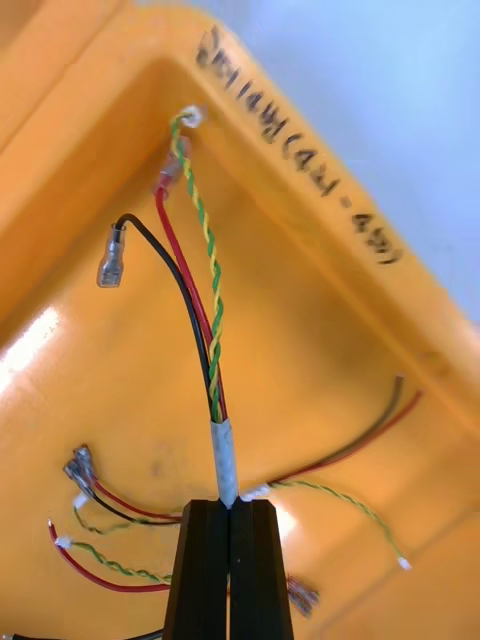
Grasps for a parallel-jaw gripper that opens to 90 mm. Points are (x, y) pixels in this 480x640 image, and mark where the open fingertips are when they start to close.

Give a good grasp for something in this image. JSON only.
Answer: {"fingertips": [[150, 239], [213, 308]]}

